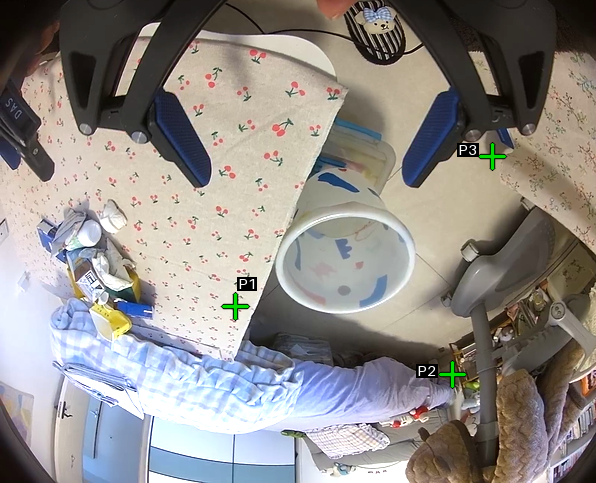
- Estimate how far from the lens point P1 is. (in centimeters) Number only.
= 33.9
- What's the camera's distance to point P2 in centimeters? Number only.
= 126.2
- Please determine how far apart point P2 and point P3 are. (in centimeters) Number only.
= 155.3
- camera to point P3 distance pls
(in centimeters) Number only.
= 45.1
